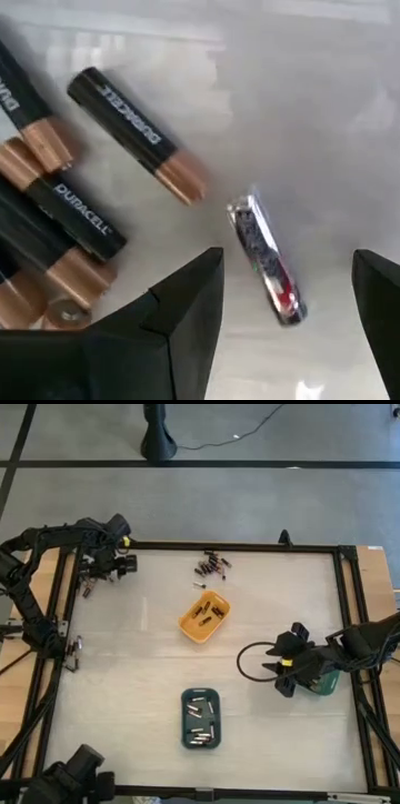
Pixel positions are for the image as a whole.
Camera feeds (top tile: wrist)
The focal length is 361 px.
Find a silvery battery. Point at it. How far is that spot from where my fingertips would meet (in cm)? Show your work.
Where the fingertips would meet: pixel (278, 267), depth ≈ 11.0 cm
Silvery battery: pixel (265, 259), depth ≈ 10.8 cm
Ahead = object depth − fingertip depth = 10.8 − 11.0 = -0.2 cm
Right of the fingertips ≈ -0.4 cm
Down from the fingertips ≈ -0.2 cm
Total distance = √(ahead² + right² + down²) = √((-0.2)² + (-0.4)² + (-0.2)²) = 0.5 cm
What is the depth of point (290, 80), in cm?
9.5
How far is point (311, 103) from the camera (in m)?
0.097
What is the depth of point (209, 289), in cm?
8.6
